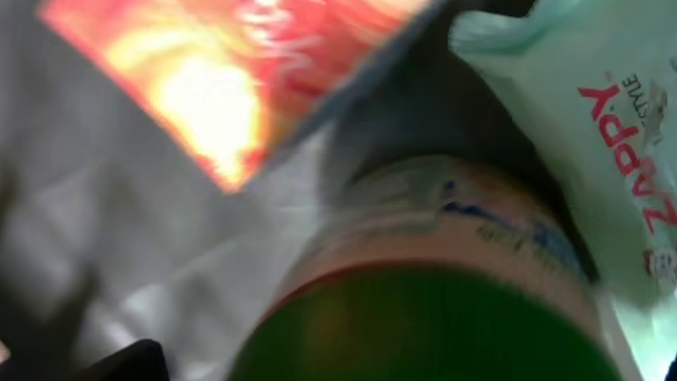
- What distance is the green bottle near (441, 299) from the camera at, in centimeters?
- The camera is 6.6 cm from the green bottle near (441, 299).
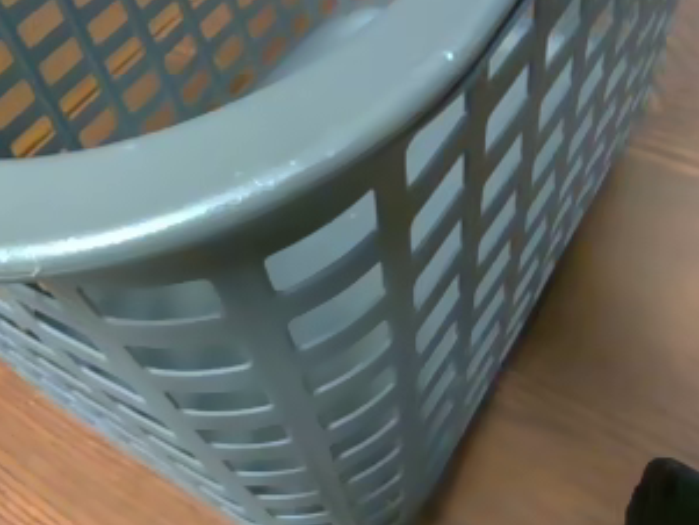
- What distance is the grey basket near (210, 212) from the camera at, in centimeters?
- The camera is 9.6 cm from the grey basket near (210, 212).
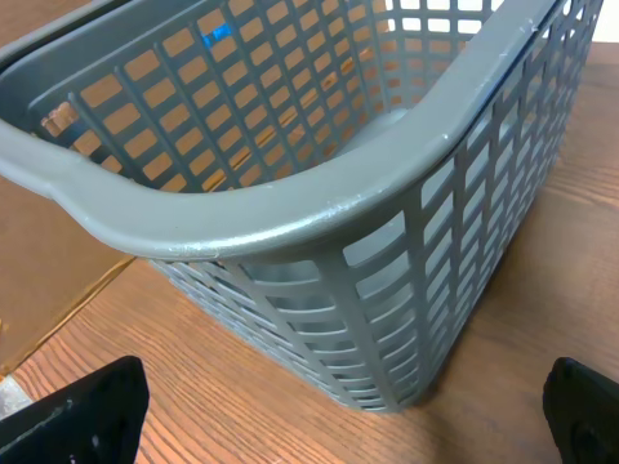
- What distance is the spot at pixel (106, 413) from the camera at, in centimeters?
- The camera is 8.6 cm from the spot at pixel (106, 413).
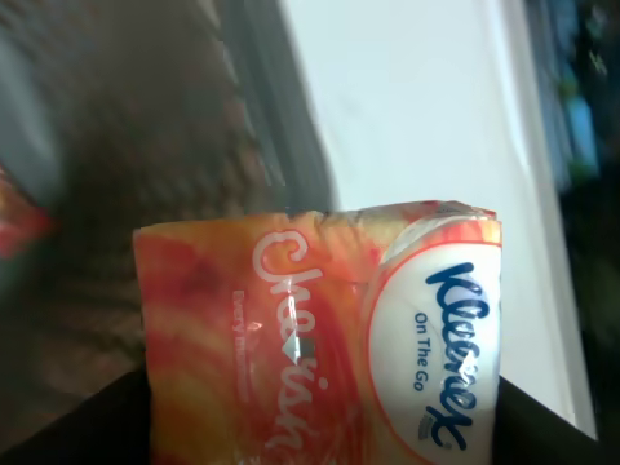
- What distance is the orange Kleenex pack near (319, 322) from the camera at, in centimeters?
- The camera is 7.7 cm from the orange Kleenex pack near (319, 322).
